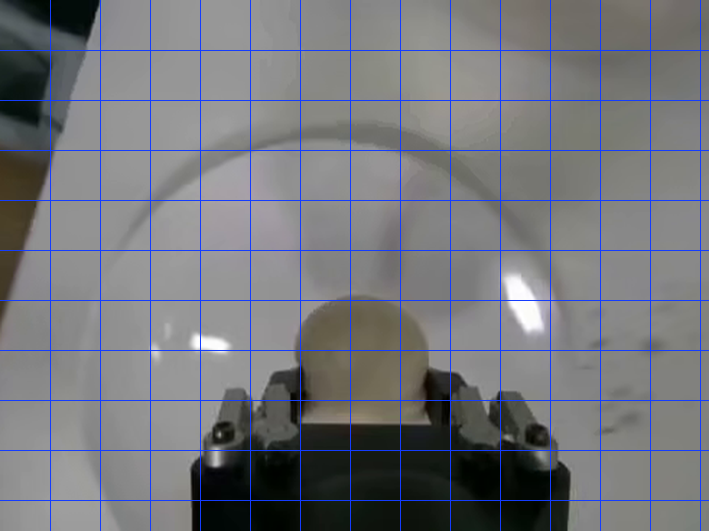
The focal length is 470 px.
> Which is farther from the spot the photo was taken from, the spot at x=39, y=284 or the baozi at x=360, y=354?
the spot at x=39, y=284
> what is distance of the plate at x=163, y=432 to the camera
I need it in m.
0.324m
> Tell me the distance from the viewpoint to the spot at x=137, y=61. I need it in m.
0.323m
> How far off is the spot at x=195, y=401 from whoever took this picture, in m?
0.327m
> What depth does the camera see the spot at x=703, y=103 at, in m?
0.357m
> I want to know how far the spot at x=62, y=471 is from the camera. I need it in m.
0.322m
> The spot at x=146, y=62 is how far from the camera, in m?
0.323m
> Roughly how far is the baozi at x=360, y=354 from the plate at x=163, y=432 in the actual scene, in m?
0.187m
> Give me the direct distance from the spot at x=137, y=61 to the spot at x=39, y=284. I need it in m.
0.169m
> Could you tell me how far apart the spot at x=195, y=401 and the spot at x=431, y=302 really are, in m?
0.180m
